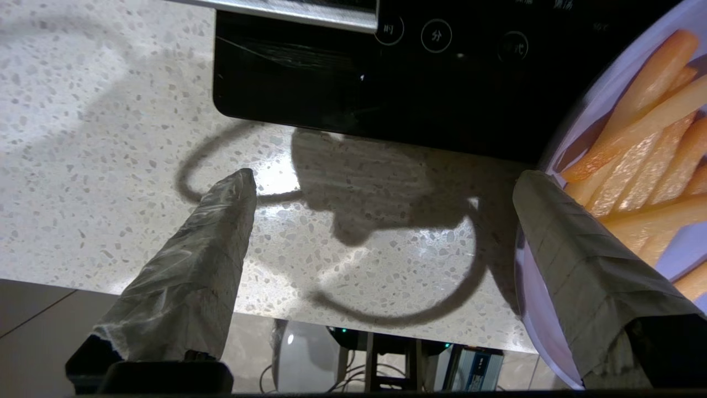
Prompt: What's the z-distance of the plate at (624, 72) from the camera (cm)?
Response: About 13.2 centimetres.

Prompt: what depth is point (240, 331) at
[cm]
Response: About 118.8 centimetres.

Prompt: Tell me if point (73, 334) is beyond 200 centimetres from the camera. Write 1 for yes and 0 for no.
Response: 0

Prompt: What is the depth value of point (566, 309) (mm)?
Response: About 94 millimetres.

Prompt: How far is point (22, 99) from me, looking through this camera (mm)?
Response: About 162 millimetres.

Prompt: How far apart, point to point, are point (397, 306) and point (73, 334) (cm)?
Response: About 88.7 centimetres.

